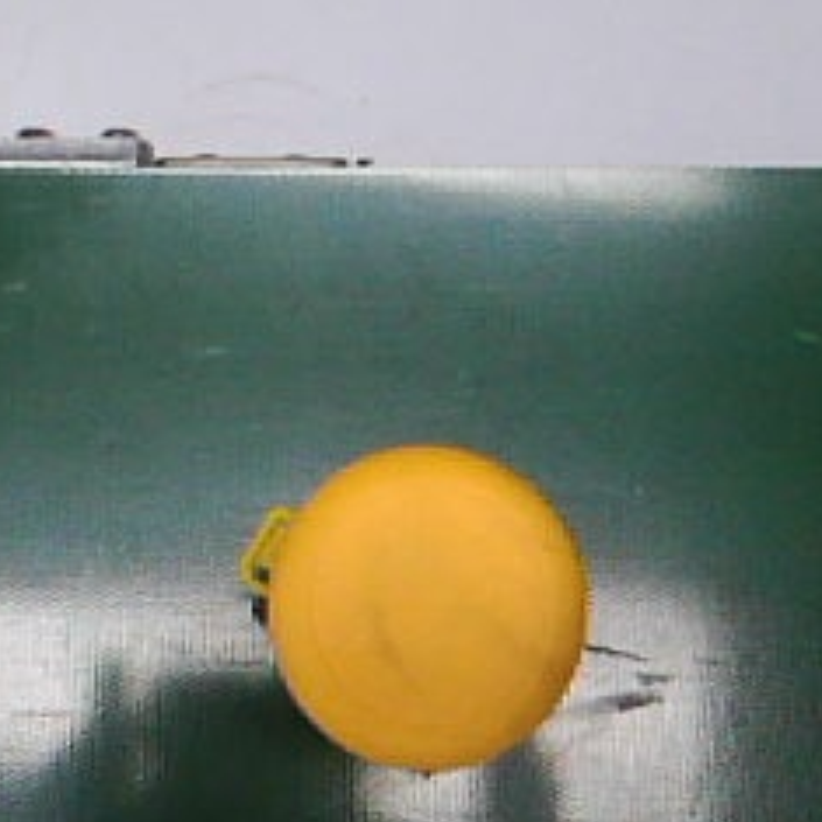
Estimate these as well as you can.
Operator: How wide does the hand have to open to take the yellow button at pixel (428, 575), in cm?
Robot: 3.2 centimetres
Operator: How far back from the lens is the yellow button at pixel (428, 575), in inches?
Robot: 6.8 inches
